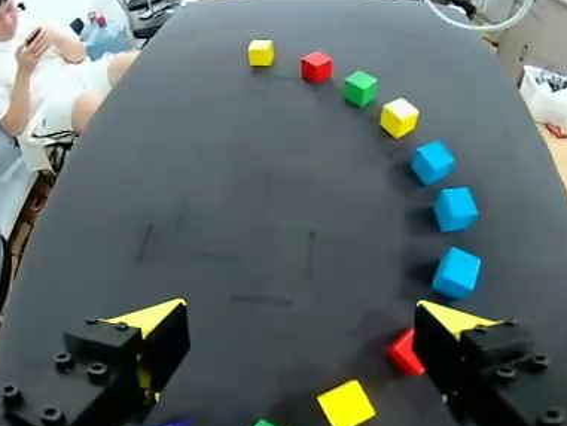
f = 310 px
which one is more distant the spot at x=442, y=253 or the spot at x=152, y=191
Use a full sentence.

Between the spot at x=152, y=191 and the spot at x=442, y=253, the one that lies farther from the camera is the spot at x=152, y=191.

Need to know the nearer one: the spot at x=109, y=15 or the spot at x=383, y=246. Use a full sentence.

Out of the spot at x=109, y=15 and the spot at x=383, y=246, closest to the camera is the spot at x=383, y=246.

Would you say the spot at x=183, y=195 or the spot at x=371, y=49 is farther from the camera? Use a full sentence.

Of the pair the spot at x=183, y=195 and the spot at x=371, y=49, the one farther out is the spot at x=371, y=49.

What depth would a depth sensor at the camera report for the spot at x=332, y=20? Use a full sentence.

The depth of the spot at x=332, y=20 is 509 millimeters.

I need the actual distance from the spot at x=152, y=191 to the spot at x=332, y=20, not the on-screen one. Use a full sentence.

Taking depth into account, the spot at x=152, y=191 and the spot at x=332, y=20 are 455 millimeters apart.

